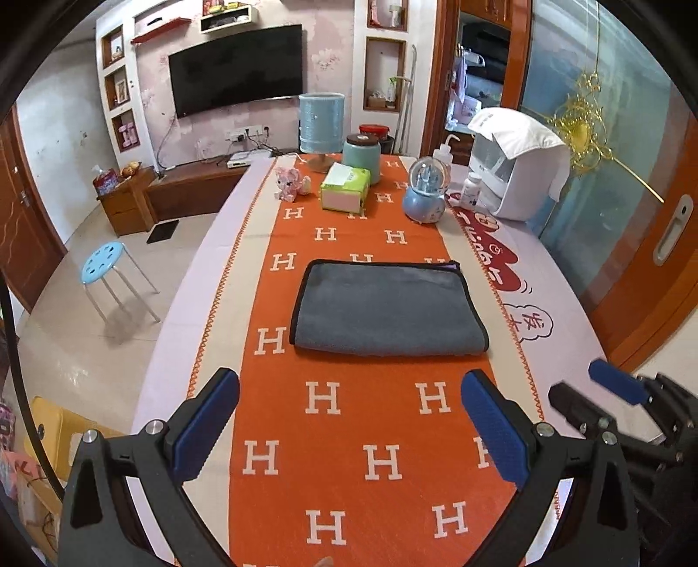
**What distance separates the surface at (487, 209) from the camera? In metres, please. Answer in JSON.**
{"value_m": 0.684}

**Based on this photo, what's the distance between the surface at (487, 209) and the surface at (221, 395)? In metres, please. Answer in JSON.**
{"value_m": 0.805}

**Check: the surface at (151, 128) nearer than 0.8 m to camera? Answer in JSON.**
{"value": false}

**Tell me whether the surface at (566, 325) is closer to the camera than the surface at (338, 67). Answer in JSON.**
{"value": true}

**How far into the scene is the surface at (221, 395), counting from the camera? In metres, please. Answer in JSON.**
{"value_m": 0.094}

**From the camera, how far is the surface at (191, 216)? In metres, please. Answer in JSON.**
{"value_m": 1.946}

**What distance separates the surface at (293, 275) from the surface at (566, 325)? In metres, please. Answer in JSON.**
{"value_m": 0.564}

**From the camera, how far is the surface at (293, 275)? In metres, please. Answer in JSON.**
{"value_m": 0.479}

